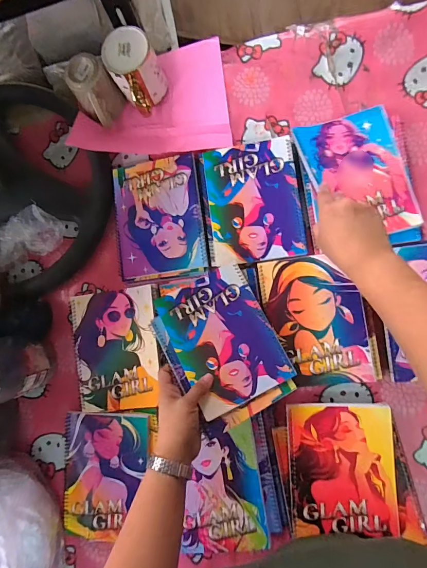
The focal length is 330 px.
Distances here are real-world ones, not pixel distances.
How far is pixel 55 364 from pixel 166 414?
27.3cm

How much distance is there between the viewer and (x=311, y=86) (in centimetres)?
56.0

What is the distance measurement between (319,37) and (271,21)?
1.528 ft

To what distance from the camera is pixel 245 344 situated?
50.2cm

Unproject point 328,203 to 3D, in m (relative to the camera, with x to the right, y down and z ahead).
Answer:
(0.144, -0.101, 0.415)

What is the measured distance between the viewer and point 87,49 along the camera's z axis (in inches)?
26.88

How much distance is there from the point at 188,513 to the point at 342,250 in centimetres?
46.3

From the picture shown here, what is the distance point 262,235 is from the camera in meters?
0.543

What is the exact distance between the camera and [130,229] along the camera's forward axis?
1.896 ft

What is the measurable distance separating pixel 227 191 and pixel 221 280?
0.152 m

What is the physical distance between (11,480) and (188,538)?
0.299 m

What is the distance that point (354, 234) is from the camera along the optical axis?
1.286 feet

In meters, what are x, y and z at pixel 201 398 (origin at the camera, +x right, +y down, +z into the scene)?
(-0.017, 0.165, 0.474)

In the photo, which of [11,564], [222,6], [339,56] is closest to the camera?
[11,564]

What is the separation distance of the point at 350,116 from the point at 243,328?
37.6 centimetres

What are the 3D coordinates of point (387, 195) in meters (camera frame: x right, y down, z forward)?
(0.264, -0.134, 0.504)

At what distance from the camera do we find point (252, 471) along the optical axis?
51.1 cm

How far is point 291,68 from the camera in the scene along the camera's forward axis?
564mm

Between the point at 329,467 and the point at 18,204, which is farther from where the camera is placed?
the point at 18,204

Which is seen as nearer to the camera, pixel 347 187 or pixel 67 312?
pixel 347 187

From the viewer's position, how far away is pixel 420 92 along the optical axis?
0.531m

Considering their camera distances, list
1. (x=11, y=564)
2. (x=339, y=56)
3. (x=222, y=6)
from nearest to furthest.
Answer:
(x=11, y=564)
(x=339, y=56)
(x=222, y=6)

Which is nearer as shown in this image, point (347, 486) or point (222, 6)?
point (347, 486)
